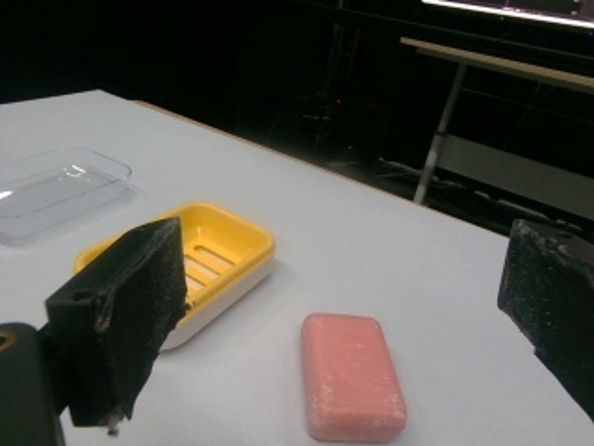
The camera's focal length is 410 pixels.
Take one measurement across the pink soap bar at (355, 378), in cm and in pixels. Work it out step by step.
True size ≈ 5.2 cm
Opposite edges: (305, 378), (396, 378)
Apparent size = 396 − 305 = 91 px
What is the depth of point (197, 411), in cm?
22.6
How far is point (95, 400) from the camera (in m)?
0.07
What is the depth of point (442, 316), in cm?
32.7
